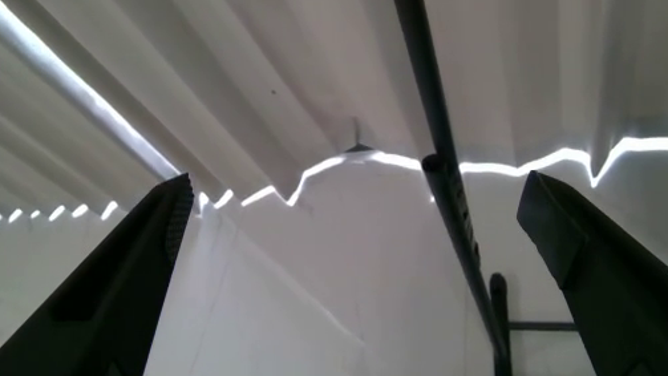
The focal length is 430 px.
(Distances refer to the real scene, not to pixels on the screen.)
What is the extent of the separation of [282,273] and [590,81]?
97.0 cm

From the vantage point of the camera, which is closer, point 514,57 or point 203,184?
point 514,57

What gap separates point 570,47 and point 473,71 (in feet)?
0.680

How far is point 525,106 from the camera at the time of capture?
1.124m

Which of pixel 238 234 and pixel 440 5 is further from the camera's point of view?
pixel 238 234

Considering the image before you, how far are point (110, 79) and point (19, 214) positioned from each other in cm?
131.4

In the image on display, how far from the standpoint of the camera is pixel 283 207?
58.38 inches

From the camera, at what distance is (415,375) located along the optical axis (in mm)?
1033

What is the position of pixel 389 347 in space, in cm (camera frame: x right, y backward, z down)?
(14.2, -109.2, 40.8)

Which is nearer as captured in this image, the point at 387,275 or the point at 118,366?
the point at 118,366

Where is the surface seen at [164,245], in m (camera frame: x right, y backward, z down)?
(-0.076, -0.190, 0.026)

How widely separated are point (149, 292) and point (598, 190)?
1210mm

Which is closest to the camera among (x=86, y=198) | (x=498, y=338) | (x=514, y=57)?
(x=498, y=338)

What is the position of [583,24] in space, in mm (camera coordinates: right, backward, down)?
(513, -899, -336)

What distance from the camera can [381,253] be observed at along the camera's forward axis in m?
1.253

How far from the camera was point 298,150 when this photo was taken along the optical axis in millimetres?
1495

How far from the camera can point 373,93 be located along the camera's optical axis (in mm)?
1191

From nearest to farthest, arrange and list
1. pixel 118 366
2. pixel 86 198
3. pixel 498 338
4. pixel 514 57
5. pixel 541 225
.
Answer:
pixel 118 366
pixel 541 225
pixel 498 338
pixel 514 57
pixel 86 198

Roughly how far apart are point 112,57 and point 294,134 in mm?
566

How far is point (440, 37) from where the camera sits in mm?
984

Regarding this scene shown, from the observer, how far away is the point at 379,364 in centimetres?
107.7

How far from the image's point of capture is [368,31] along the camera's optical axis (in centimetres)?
101.5

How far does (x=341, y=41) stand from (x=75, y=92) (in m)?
0.775
